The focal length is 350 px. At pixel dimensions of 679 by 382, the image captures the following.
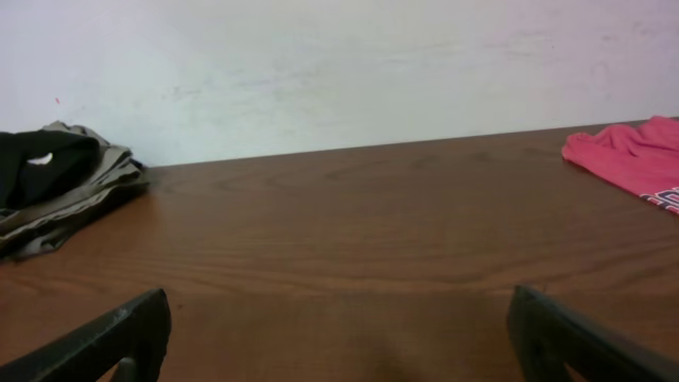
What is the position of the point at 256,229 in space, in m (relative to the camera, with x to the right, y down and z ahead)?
(-0.104, 0.052, 0.447)

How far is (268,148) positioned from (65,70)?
409mm

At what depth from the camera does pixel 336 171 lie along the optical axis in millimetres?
545

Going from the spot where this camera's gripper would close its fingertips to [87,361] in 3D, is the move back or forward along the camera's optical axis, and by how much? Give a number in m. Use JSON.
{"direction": "back", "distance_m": 0.027}

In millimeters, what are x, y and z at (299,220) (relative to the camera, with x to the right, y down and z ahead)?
(-48, 40, 448)

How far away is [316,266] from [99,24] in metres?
0.57

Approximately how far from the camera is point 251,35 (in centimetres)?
54.2

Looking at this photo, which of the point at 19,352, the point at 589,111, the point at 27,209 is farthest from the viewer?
the point at 589,111

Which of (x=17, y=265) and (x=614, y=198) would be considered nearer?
(x=614, y=198)

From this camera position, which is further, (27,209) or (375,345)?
(27,209)

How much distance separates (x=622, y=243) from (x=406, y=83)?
344 mm

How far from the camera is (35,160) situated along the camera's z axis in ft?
1.67

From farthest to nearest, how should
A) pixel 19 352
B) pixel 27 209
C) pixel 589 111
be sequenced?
pixel 589 111 > pixel 27 209 > pixel 19 352

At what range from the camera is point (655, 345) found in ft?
0.78

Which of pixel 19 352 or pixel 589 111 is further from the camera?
pixel 589 111

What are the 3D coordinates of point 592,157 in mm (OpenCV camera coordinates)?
(315, -39, 419)

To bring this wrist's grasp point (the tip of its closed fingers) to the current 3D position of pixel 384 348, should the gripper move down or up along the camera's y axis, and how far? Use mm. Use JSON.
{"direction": "down", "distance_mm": 91}

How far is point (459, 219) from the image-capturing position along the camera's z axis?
391 mm

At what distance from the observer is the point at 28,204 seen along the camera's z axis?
18.68 inches

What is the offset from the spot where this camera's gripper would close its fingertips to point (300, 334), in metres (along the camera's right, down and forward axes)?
(-0.031, 0.091, 0.202)

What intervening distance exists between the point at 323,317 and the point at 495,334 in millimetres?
142

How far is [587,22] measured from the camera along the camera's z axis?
45.8 centimetres

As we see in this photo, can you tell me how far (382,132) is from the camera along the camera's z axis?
583 mm

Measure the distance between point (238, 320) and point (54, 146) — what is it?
1.463 feet

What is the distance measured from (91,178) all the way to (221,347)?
0.41 metres

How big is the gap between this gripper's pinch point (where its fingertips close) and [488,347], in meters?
0.21

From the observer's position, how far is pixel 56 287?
416mm
